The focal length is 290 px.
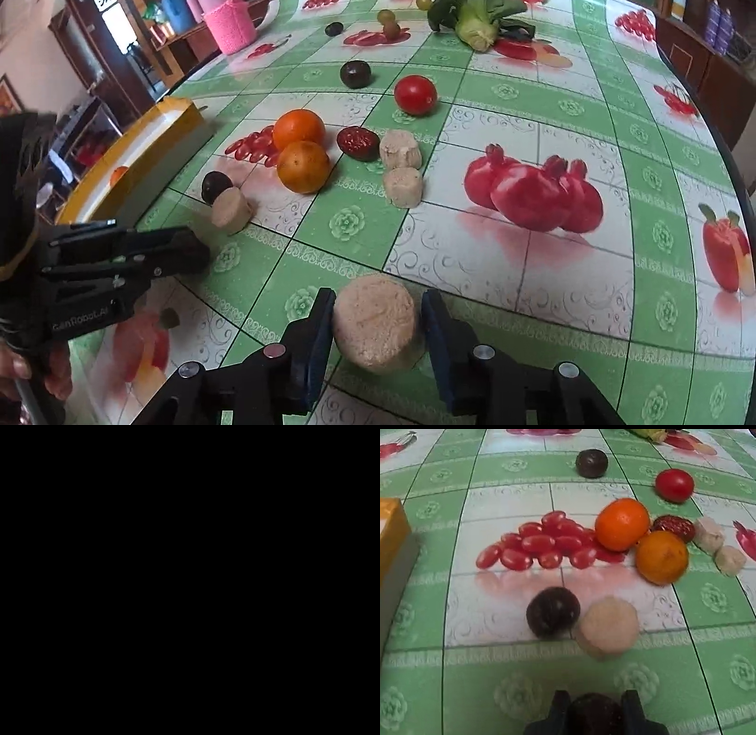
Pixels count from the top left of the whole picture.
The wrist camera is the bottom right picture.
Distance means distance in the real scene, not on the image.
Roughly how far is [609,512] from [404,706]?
0.152m

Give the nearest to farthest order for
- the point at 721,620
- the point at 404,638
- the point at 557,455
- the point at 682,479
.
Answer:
the point at 404,638 → the point at 721,620 → the point at 682,479 → the point at 557,455

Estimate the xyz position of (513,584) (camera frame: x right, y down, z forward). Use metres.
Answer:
(-0.031, 0.001, 0.162)

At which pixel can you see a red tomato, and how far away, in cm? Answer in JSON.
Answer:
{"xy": [674, 484], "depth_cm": 21.2}

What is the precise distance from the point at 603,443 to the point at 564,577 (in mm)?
200

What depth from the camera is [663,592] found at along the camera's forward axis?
167 mm

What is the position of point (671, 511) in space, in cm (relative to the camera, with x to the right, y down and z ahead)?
(8.3, -6.0, 22.0)

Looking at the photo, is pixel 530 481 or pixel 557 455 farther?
pixel 557 455

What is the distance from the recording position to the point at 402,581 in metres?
0.151

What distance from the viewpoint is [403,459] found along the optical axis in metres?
0.261

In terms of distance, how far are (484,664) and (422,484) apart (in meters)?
0.185

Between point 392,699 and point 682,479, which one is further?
point 682,479

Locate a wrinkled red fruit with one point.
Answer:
(674,526)

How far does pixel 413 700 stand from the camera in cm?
11.7

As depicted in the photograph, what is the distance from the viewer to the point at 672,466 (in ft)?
0.899

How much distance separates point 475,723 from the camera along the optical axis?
11.4cm

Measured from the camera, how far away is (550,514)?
0.201 metres

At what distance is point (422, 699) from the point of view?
0.118 metres

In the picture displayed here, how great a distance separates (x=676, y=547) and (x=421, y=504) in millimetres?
193
